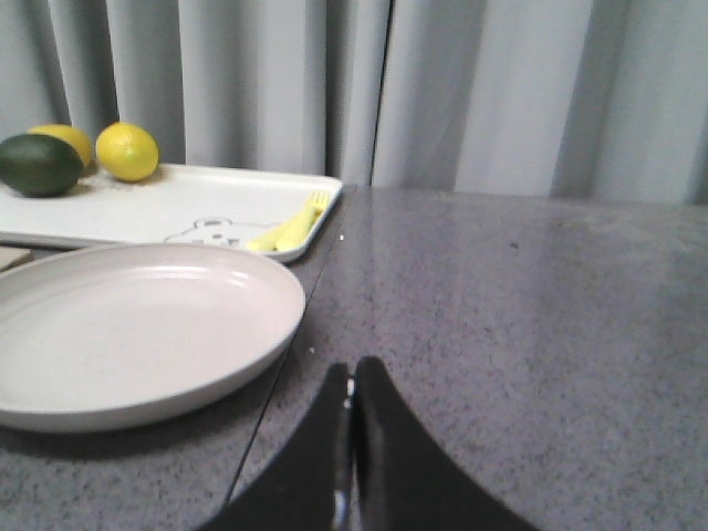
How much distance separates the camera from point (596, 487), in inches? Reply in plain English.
The distance between the lens and point (596, 487) is 9.1 in.
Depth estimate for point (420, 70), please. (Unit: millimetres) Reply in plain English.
The z-distance from the camera to point (420, 70) is 660 mm.
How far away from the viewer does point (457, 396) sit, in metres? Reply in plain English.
From the lens, point (457, 396) is about 0.287 m away.
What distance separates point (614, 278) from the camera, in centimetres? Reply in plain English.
From the lens, point (614, 278) is about 44.7 cm away.
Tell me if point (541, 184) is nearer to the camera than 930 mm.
yes
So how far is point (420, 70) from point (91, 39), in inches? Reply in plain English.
Measured in 3D, the distance from point (420, 70) to point (91, 39) is 16.8 in.
